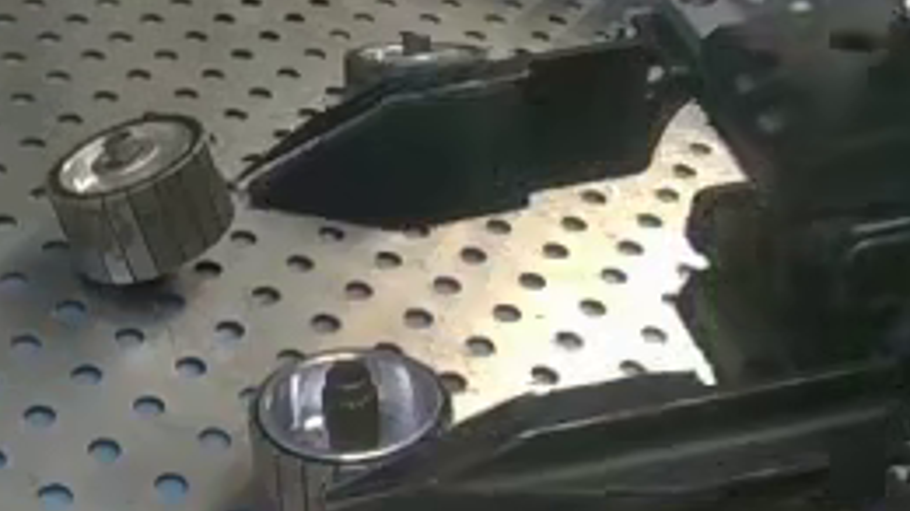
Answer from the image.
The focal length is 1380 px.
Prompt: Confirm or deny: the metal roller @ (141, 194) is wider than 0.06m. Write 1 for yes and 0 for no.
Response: 0

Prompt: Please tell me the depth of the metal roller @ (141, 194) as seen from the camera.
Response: 0.283m.

